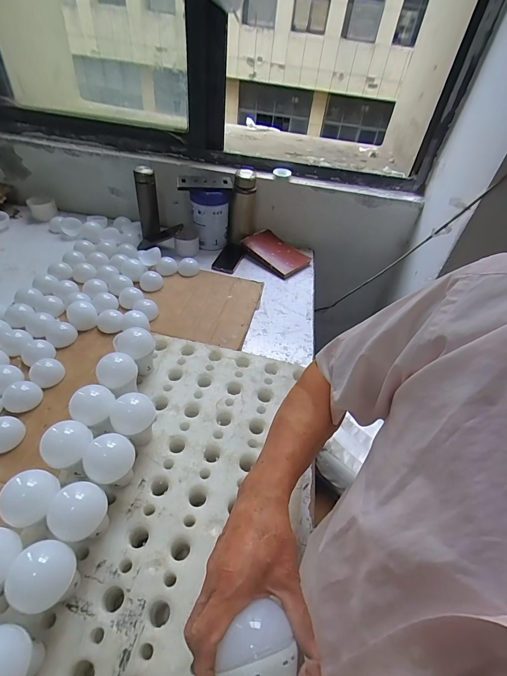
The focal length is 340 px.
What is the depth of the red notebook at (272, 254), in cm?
116.0
